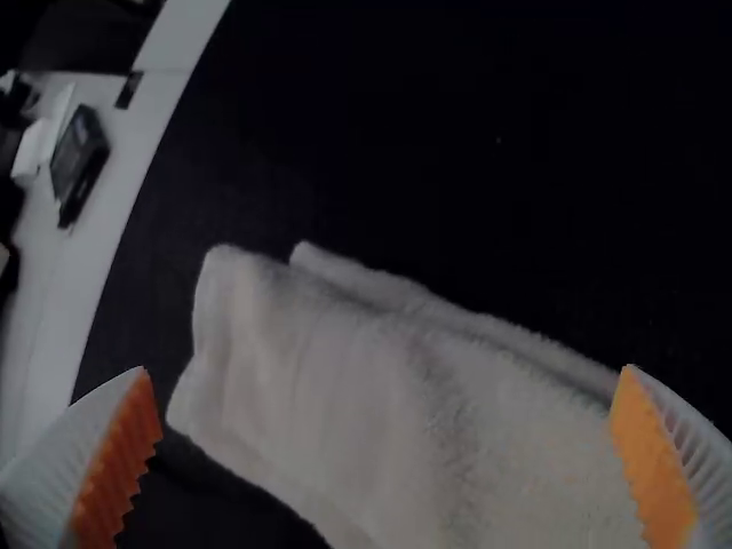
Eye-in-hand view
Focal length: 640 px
[request] Please tell me the depth of pixel (149, 94) as seen from the camera. (in inches)
[reply] The camera sees pixel (149, 94) at a depth of 23.1 inches.
[request] Please tell me the depth of pixel (207, 74) as seen from the camera. (in inches)
[reply] The camera sees pixel (207, 74) at a depth of 18.7 inches.
[request] Please tell me the depth of pixel (114, 74) as seen from the camera. (in inches)
[reply] The camera sees pixel (114, 74) at a depth of 26.8 inches.
[request] Please tell me the depth of pixel (348, 455) as seen from the camera. (in inches)
[reply] The camera sees pixel (348, 455) at a depth of 9.5 inches.
[request] Please tell me the depth of pixel (713, 452) as seen from the camera. (in inches)
[reply] The camera sees pixel (713, 452) at a depth of 3.7 inches.
[request] Please tell me the depth of pixel (176, 482) as seen from the camera. (in inches)
[reply] The camera sees pixel (176, 482) at a depth of 15.0 inches.
